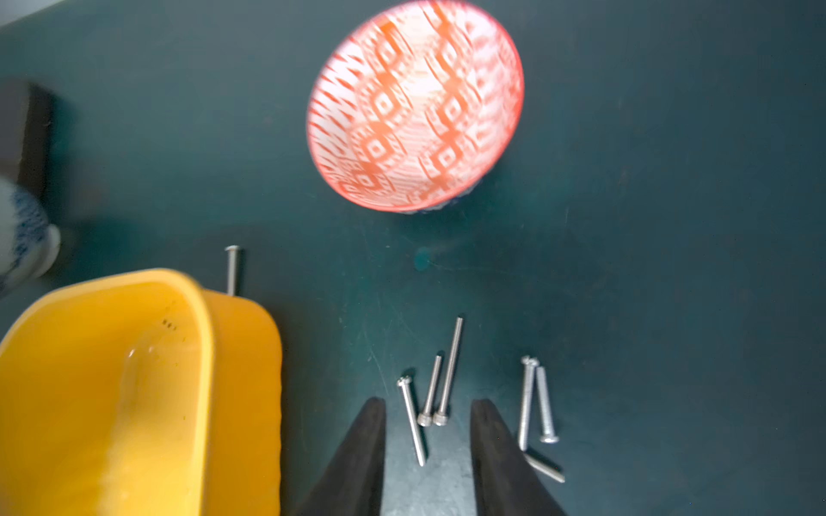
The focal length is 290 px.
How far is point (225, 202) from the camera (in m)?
0.247
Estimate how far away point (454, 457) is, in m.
0.160
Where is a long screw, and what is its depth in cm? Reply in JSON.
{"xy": [549, 437], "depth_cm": 14.9}
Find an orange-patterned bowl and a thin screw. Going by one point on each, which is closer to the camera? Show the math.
Orange-patterned bowl: at (414, 112), depth: about 19.8 cm
Thin screw: at (405, 380), depth: about 17.1 cm
Compare the depths: 17.1 < 19.8
Answer: thin screw
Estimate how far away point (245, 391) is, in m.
0.156
